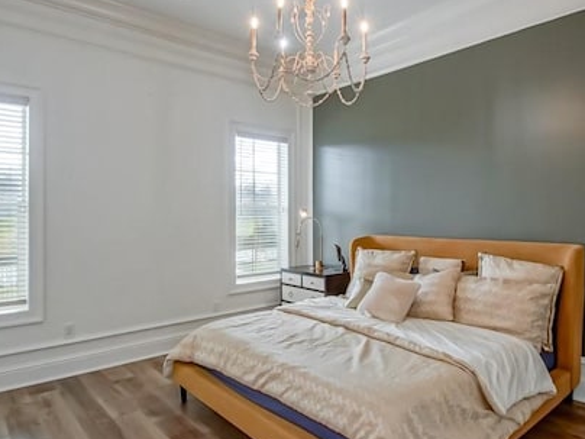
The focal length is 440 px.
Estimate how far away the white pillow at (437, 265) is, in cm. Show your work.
Edge pixels: (417, 265), (463, 265)
True span ≈ 38.2 cm
Span in the image = 463 − 417 = 46 px
Depth = focal length × true span ÷ span in the image = 440 × 38.2 ÷ 46 = 365.4 cm
